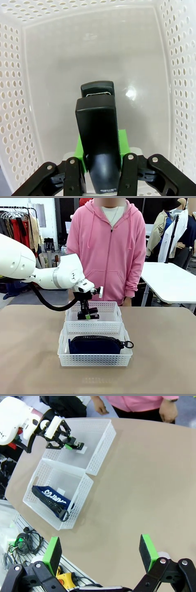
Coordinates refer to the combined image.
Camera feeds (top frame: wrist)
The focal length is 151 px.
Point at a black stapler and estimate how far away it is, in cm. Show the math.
Position in the image: (97, 137)
Endpoints: (81, 139), (118, 135)
Apparent size = sqrt((118 - 81)^2 + (139 - 135)^2) = 37 px
Actual size ≈ 2.6 cm
Depth = focal length * actual size / apparent size = 151 * 2.6 / 37 = 10.6 cm
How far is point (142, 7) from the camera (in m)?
0.163
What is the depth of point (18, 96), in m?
0.172
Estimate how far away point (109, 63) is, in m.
0.179
